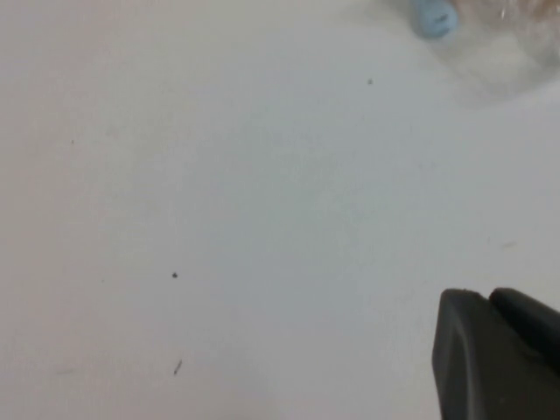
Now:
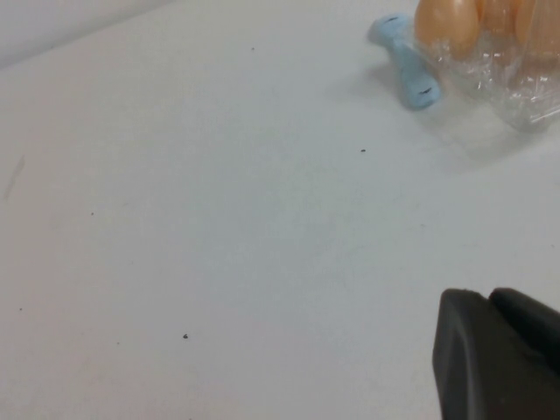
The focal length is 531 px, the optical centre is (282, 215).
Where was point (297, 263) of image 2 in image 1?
[295, 204]
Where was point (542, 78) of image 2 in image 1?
out of view
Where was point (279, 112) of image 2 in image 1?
[279, 37]
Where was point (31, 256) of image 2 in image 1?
[10, 187]
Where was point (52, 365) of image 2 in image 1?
[33, 303]
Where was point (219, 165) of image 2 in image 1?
[212, 95]
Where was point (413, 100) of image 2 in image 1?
[427, 27]
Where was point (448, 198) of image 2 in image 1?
[463, 137]
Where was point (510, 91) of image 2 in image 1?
[537, 21]
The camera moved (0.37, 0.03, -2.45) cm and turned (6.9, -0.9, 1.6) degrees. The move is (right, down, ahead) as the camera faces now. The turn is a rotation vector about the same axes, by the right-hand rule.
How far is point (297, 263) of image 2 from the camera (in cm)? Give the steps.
Match in image 1: (295, 204)
Lens distortion: small
With the camera's turn undone = (295, 204) rotated by (-6.9, 0.9, -1.6) degrees = (304, 268)
Shift in x = 304 - 297 = 7 px, too small to triangulate
Depth by eye ~ 32.3 cm
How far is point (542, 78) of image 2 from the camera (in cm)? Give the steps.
Match in image 1: out of view, so can't triangulate
Depth by eye ~ 35.5 cm
